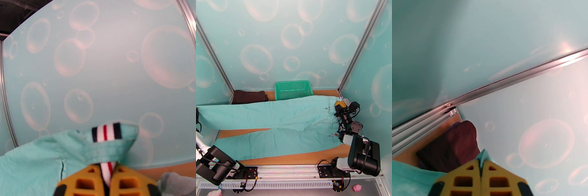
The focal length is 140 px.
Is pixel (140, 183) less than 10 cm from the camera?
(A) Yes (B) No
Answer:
(A)
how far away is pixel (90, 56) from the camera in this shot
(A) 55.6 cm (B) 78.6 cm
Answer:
(A)
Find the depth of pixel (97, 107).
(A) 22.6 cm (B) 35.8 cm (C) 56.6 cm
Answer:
(C)
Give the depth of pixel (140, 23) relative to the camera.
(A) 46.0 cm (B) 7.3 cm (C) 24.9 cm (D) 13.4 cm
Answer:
(A)
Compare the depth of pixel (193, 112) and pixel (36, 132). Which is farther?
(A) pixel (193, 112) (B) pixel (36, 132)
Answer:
(B)
